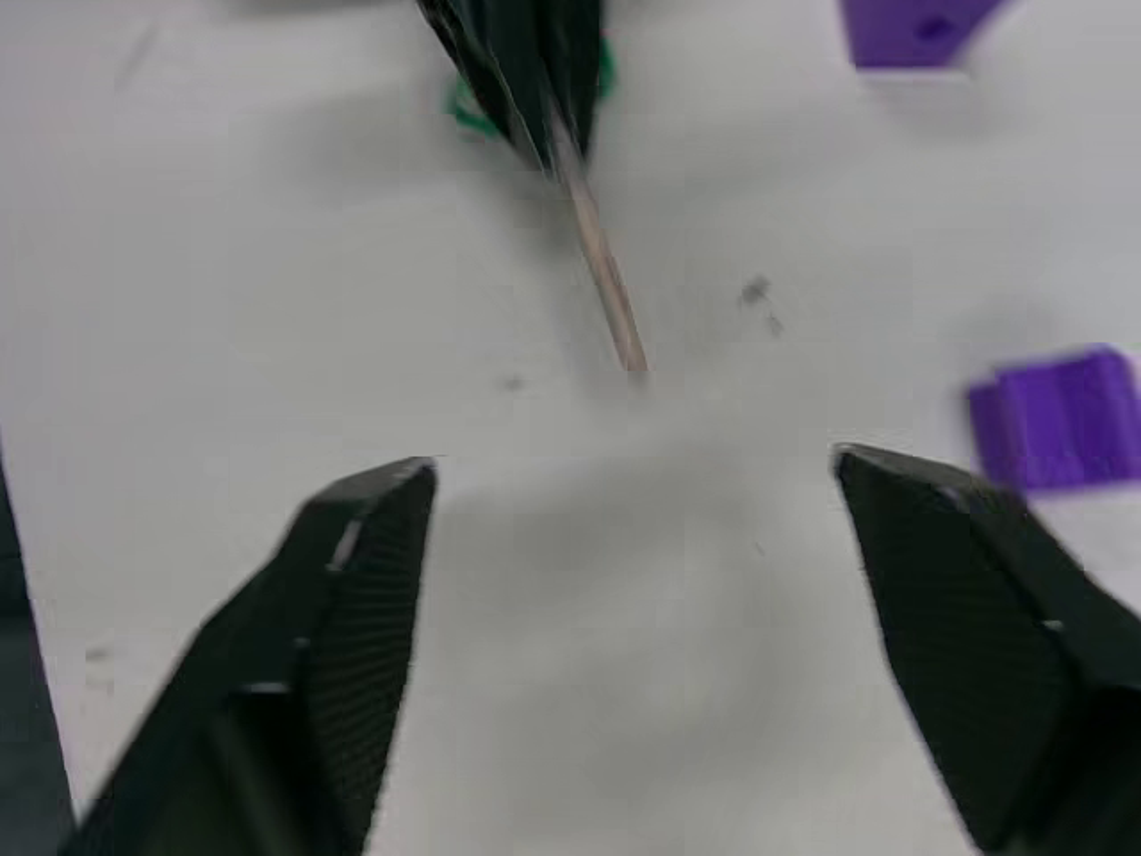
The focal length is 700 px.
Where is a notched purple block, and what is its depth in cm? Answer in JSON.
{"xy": [1056, 423], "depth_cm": 14.8}
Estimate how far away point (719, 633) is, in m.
0.125
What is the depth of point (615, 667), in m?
0.125
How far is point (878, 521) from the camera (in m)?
0.090
